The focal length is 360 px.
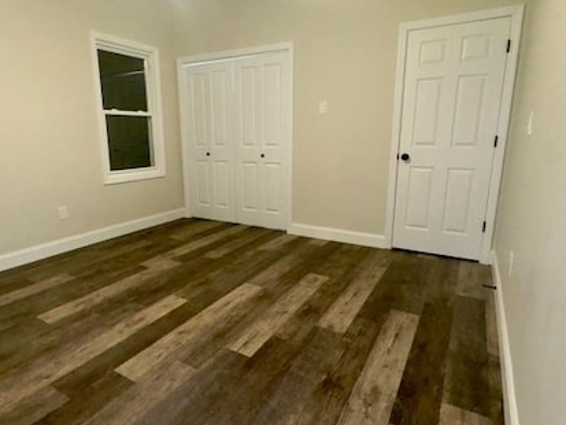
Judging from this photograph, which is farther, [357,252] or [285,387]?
[357,252]

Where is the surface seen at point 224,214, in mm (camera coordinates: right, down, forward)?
(-783, 23, 4575)

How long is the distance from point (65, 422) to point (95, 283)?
1.44 meters

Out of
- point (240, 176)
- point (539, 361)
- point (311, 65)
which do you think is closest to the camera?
point (539, 361)

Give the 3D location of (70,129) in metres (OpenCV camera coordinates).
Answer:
(-2.06, -0.80, 3.28)

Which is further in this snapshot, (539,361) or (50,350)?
(50,350)

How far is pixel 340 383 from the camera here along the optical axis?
1688 mm

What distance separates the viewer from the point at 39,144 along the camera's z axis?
3.05 m

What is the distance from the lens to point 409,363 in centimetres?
184

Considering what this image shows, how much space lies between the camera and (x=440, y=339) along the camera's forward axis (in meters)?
2.07

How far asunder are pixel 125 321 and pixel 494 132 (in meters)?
3.13

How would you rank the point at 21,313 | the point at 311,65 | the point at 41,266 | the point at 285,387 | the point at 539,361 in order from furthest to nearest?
the point at 311,65 → the point at 41,266 → the point at 21,313 → the point at 285,387 → the point at 539,361

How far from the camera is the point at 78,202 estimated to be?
343 centimetres

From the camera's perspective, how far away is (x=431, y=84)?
3155 millimetres

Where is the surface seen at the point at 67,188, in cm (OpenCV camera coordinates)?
(-211, -24, 333)

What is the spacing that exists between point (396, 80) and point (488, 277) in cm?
183

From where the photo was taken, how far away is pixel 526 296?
152 cm

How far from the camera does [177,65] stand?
4.31 metres

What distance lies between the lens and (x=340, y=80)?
3495 mm

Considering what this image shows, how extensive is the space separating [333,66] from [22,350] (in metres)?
3.33

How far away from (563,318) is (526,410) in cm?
47

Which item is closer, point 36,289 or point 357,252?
point 36,289

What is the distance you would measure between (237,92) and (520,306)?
3427mm
